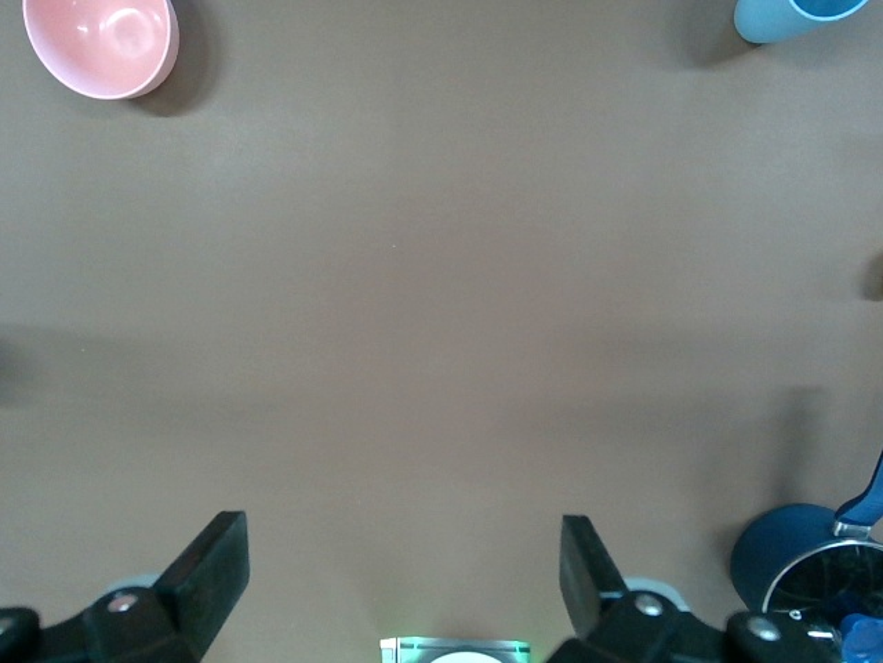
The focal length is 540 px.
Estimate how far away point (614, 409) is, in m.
0.61
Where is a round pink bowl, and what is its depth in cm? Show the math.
Position in the image: (112, 49)
Endpoints: (35, 49), (177, 49)
Apparent span = 177 - 35 = 142 px
Physical span ~ 13.0 cm
Depth = focal length * physical span / apparent span = 540 * 13.0 / 142 = 49.4 cm
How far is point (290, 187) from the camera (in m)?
0.57
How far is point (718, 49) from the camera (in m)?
0.52
